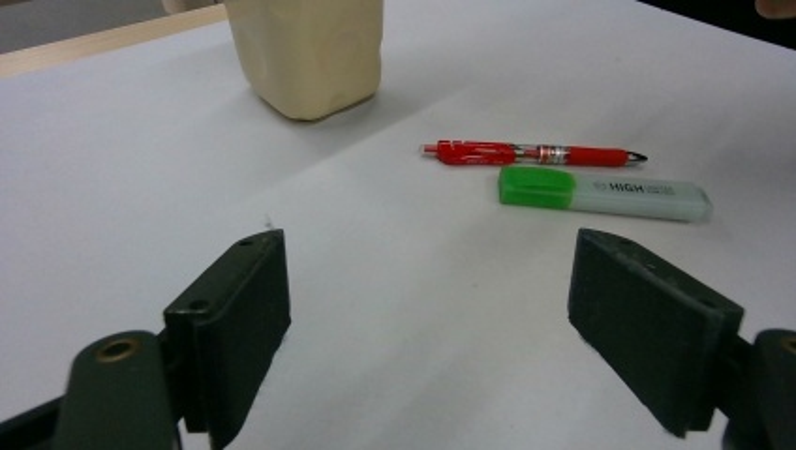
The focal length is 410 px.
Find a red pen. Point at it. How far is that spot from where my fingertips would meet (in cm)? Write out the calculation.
Where the fingertips would meet: pixel (432, 252), depth ~ 11.4 cm
Red pen: pixel (532, 152), depth ~ 26.4 cm
Ahead = object depth - fingertip depth = 26.4 - 11.4 = 15.0 cm
Right of the fingertips ~ 7.7 cm
Down from the fingertips ~ -5.5 cm
Total distance = sqrt(ahead**2 + right**2 + down**2) = sqrt(15.0**2 + 7.7**2 + (-5.5)**2) = 17.7 cm
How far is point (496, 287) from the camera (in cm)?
20.4
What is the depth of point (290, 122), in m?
0.288
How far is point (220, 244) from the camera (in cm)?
21.3
